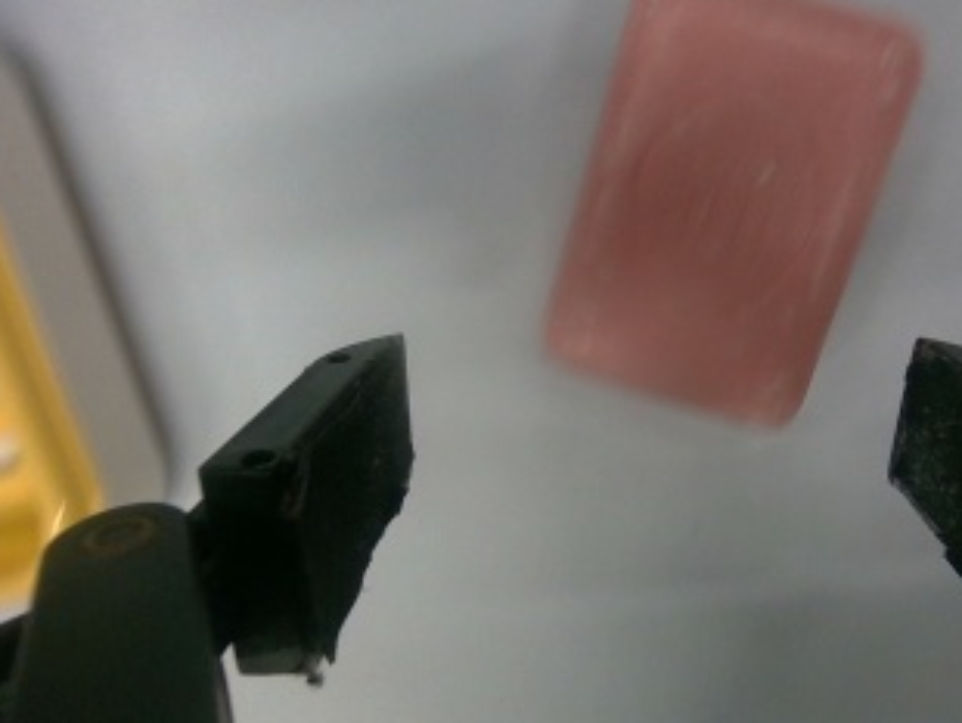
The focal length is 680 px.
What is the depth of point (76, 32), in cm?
15.6
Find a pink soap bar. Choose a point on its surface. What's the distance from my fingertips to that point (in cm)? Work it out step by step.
Where the fingertips would meet: at (638, 389), depth ≈ 11.2 cm
Pink soap bar: at (733, 200), depth ≈ 11.9 cm
Ahead = object depth - fingertip depth = 11.9 - 11.2 = 0.7 cm
Right of the fingertips ≈ 1.7 cm
Down from the fingertips ≈ -3.3 cm
Total distance = sqrt(ahead^2 + right^2 + down^2) = sqrt(0.7^2 + 1.7^2 + (-3.3)^2) = 3.8 cm
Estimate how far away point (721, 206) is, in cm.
11.9
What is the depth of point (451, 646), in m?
0.18
